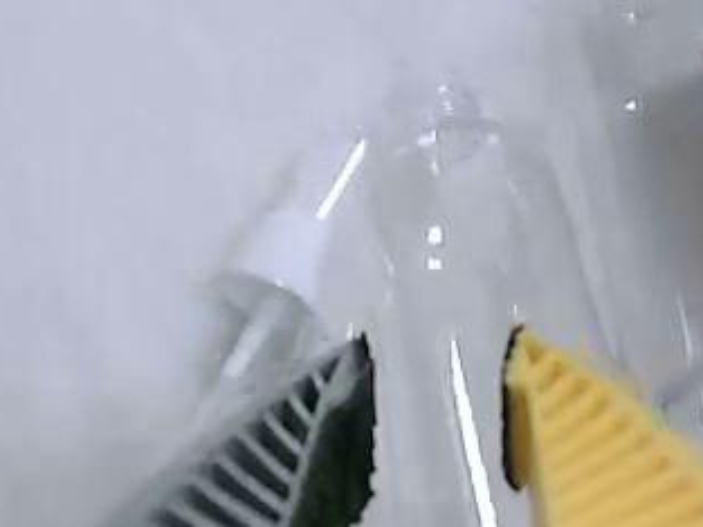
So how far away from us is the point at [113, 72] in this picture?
approximately 267 mm
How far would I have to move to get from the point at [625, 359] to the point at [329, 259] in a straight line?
approximately 68 mm
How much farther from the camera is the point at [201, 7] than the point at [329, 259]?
approximately 49 mm
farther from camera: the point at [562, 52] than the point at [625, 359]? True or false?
true
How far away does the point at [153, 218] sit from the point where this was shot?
approximately 240 mm
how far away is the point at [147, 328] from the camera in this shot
approximately 224 mm
